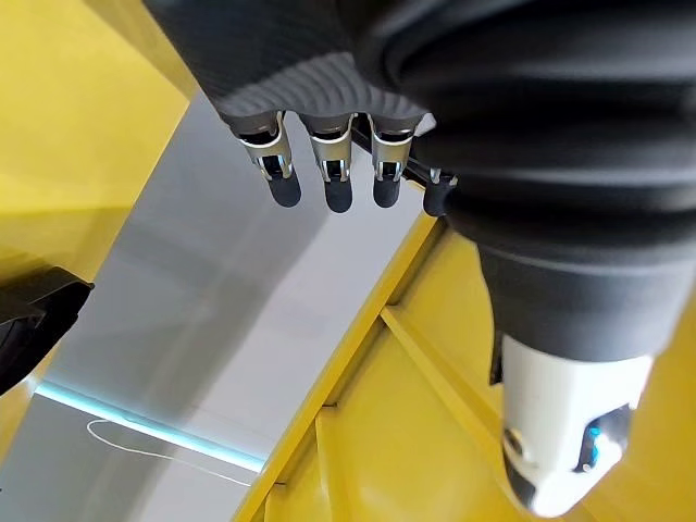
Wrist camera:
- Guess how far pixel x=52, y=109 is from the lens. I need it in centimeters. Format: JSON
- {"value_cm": 19.7}
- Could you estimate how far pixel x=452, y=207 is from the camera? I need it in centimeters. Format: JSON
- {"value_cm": 6.6}
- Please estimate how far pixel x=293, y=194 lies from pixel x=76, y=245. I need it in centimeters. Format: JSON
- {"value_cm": 24.8}
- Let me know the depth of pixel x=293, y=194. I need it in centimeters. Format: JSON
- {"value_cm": 18.1}
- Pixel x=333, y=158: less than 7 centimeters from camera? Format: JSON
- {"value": false}
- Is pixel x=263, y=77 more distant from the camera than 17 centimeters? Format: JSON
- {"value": false}
